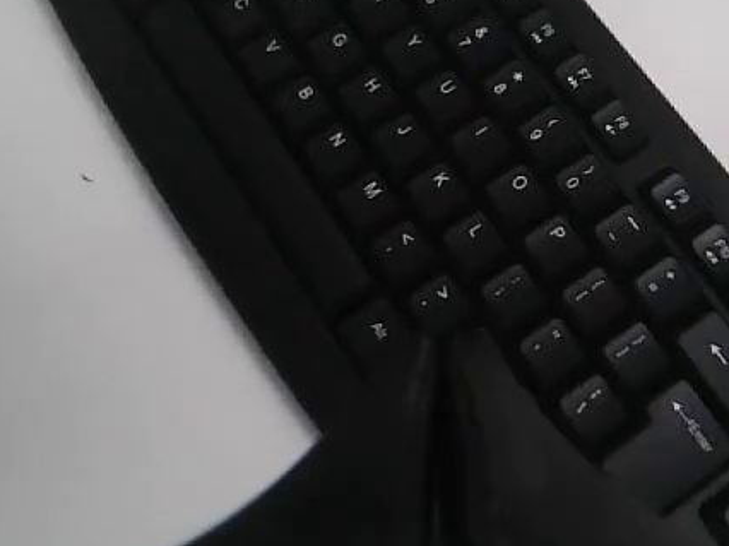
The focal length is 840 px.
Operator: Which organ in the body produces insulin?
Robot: The pancreas
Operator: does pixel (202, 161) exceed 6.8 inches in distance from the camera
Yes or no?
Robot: yes
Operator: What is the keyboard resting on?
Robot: The keyboard is resting on a plain white surface.
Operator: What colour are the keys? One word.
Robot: Black
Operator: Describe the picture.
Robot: A black computer keyboard lies at an angle on a white surface, with a dark gripper reaching over it from the bottom of the view.
